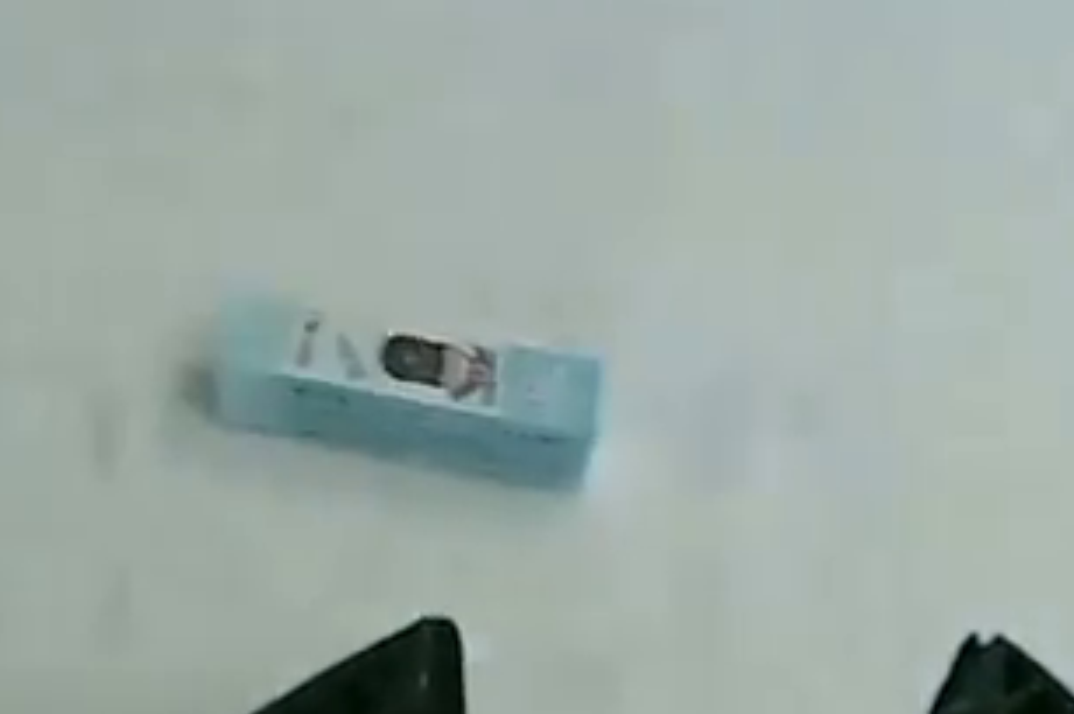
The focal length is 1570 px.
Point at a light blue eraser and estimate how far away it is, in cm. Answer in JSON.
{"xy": [498, 411], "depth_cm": 25.9}
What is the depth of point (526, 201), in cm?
30.2
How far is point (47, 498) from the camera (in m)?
0.248
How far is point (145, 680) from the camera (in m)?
0.234
